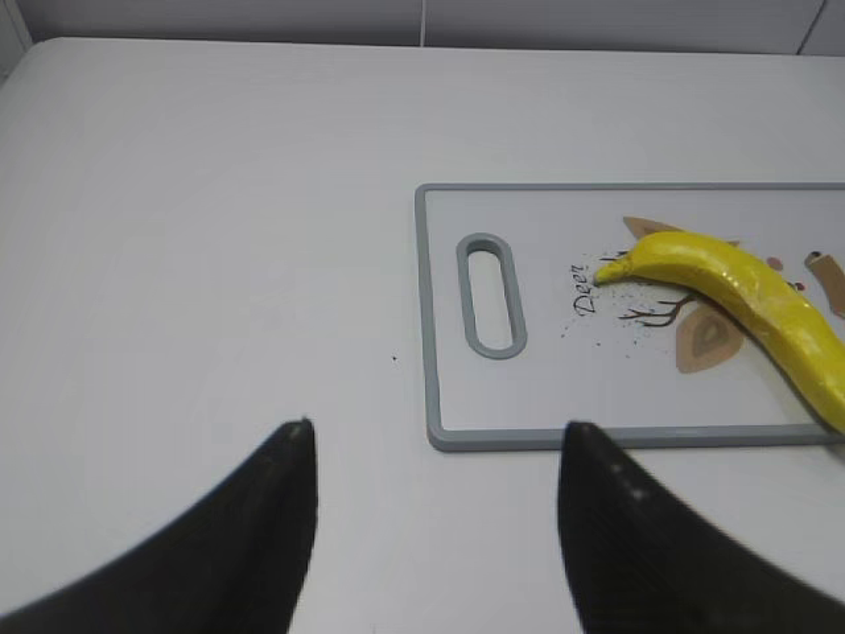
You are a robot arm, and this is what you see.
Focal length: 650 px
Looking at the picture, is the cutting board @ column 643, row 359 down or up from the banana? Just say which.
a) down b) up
a)

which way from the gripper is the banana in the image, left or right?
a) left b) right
b)

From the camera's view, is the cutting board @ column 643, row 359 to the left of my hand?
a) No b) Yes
a)

